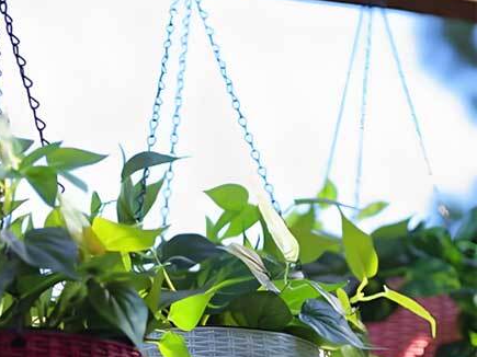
Let me know the depth of the pothos plant at [267, 285].
(A) 3.6m (B) 1.7m (C) 0.8m

B

